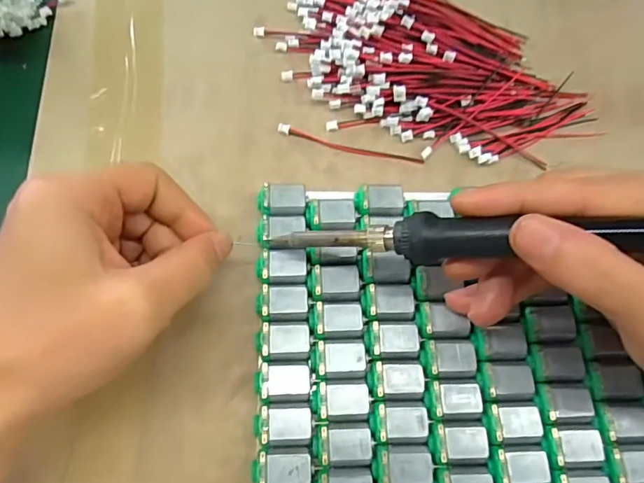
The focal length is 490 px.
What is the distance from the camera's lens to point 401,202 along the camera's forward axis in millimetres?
269

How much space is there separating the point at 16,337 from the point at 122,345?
38 millimetres

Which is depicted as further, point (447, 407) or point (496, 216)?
point (447, 407)

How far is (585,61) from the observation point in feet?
1.077

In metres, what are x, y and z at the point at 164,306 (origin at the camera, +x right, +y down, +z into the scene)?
(-0.059, 0.025, 0.183)

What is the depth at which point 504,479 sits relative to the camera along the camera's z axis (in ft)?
0.725

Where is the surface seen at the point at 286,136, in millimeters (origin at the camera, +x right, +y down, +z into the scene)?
(-22, -64, 298)

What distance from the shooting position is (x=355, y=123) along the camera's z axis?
0.305 m

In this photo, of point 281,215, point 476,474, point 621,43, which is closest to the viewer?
point 476,474

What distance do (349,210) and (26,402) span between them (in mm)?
169

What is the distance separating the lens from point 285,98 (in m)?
0.309

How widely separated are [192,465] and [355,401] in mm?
85

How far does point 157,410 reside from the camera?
241mm

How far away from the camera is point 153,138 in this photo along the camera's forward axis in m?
0.296

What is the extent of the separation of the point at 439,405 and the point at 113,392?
161 millimetres

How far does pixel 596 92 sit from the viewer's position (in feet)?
1.051

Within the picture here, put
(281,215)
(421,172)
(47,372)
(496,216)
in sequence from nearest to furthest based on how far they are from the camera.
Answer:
(47,372), (496,216), (281,215), (421,172)

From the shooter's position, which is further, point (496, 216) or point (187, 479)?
point (187, 479)

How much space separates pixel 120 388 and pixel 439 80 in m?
0.252

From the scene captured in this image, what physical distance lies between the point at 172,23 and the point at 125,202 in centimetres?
17.5

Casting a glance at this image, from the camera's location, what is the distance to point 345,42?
30.0 cm

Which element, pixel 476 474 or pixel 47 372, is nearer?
pixel 47 372

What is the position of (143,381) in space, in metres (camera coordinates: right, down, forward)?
(-0.090, 0.071, 0.246)
